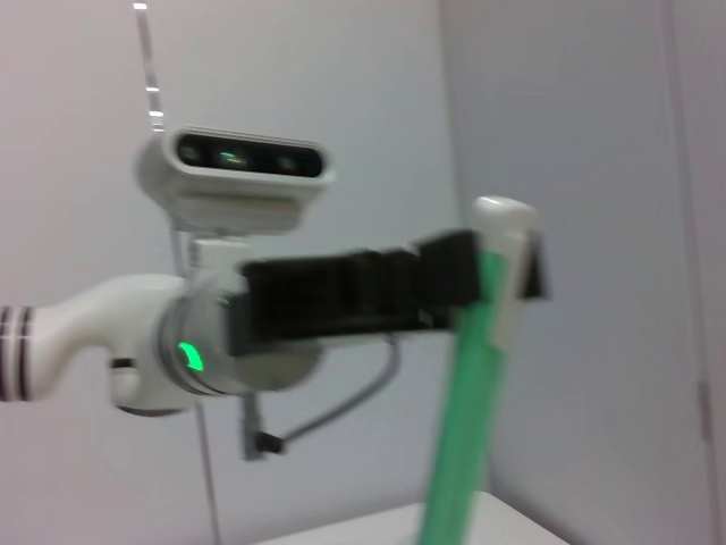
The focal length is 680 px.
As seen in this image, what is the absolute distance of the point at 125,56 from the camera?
73.9 cm

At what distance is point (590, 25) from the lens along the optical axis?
615 mm

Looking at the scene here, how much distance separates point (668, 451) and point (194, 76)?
2.000 feet

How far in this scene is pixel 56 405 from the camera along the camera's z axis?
74.6cm

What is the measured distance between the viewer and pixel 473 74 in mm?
832

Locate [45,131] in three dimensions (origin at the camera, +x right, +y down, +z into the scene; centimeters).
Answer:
(-33.7, -14.8, 72.0)

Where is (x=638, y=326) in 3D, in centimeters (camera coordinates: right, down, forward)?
(23.3, 4.6, 60.2)

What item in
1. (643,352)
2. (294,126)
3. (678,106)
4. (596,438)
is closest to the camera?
(678,106)

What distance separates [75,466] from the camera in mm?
755

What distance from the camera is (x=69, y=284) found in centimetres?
74.0

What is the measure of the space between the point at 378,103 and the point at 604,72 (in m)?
0.312

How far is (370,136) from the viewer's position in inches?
33.33

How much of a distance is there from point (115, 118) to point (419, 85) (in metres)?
0.363

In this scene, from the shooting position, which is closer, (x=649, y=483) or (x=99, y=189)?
(x=649, y=483)

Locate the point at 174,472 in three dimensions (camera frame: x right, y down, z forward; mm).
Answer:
(-224, 228, 791)

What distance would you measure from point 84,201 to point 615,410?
580mm

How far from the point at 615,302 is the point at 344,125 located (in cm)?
38.8

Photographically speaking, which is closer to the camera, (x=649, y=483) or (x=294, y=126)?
(x=649, y=483)

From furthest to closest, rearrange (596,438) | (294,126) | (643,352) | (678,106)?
(294,126)
(596,438)
(643,352)
(678,106)

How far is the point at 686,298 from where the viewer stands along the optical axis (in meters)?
0.543

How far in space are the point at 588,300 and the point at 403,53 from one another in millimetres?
391

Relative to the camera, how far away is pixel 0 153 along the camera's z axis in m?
0.708

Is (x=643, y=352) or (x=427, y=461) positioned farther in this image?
(x=427, y=461)
